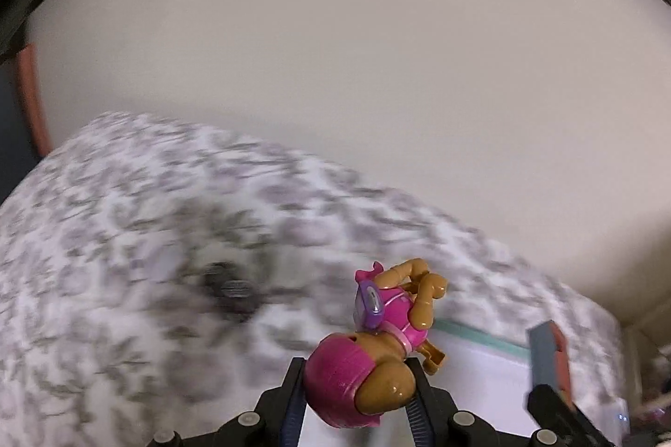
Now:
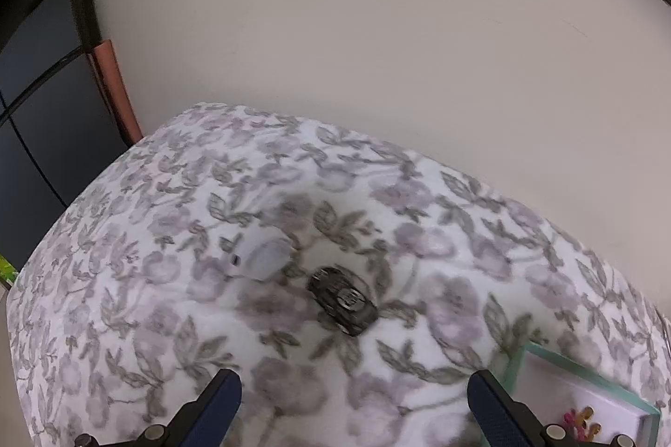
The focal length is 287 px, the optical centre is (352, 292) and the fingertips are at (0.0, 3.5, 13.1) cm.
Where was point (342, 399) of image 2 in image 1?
[240, 380]
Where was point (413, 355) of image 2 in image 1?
[300, 334]
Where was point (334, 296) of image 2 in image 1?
[219, 288]
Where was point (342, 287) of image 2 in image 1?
[226, 279]
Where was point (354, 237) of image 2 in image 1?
[241, 234]
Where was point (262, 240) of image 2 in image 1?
[160, 244]
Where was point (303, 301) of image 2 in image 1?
[198, 295]
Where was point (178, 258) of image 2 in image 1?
[88, 268]
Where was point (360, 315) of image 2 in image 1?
[246, 303]
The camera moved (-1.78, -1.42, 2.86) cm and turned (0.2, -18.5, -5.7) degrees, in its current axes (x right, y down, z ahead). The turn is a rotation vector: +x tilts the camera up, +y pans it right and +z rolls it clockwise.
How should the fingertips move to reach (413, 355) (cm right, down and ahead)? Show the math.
Match in image 1: (300, 334)
Lens distortion: too large to triangulate
Estimated depth ≈ 23.3 cm
Right of the camera ≈ 5.1 cm
Down from the camera ≈ 5.3 cm
From the fingertips = (right, down, depth) - fingertips = (5.1, 5.3, 23.3) - (0.0, 3.5, 13.1) = (5.1, 1.8, 10.2) cm
Between the fingers? no
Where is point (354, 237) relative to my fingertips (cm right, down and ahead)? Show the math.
Match in image 1: (241, 234)
Lens distortion: too large to triangulate
Estimated depth ≈ 29.3 cm
Right of the camera = (x - centre x) · depth / focal length = (354 - 352) · 29.3 / 287 = 0.2 cm
Down from the camera = (y - centre y) · depth / focal length = (237 - 292) · 29.3 / 287 = -5.6 cm
From the fingertips = (right, down, depth) - fingertips = (0.2, -5.6, 29.3) - (0.0, 3.5, 13.1) = (0.2, -9.1, 16.2) cm
Between the fingers? no
